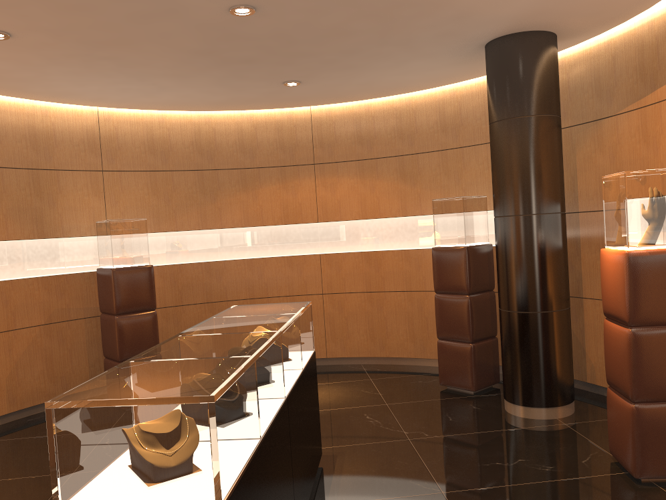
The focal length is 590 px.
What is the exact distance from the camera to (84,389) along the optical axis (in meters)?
2.19

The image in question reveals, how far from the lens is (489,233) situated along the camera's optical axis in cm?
665

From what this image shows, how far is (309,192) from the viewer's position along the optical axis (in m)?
7.59

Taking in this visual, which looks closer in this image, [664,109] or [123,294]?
[664,109]

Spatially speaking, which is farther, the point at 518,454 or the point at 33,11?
the point at 518,454

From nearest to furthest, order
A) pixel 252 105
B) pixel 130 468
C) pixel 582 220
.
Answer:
pixel 130 468 < pixel 582 220 < pixel 252 105

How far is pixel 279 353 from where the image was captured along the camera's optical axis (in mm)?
3143

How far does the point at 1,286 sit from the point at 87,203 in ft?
4.28

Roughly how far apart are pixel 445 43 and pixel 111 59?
2882mm

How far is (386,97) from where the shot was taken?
728cm

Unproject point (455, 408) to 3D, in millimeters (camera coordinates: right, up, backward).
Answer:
(1155, -1491, -5568)

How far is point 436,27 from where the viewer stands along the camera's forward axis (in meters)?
4.76

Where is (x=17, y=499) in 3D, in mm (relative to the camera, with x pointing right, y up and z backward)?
(-2220, -1756, -4179)

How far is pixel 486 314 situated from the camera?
6.05 metres

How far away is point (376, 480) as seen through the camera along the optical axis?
13.4ft

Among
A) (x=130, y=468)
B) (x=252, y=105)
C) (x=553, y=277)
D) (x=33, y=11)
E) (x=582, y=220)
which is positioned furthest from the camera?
(x=252, y=105)

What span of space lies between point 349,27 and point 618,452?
364 cm

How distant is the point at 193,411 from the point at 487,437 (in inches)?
134

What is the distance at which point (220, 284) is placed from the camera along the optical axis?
7518 millimetres

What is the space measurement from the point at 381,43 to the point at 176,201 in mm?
3458

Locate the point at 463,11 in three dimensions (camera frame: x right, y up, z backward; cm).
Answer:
(98, 178, -443)

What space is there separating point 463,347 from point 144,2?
421cm

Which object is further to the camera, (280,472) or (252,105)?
(252,105)
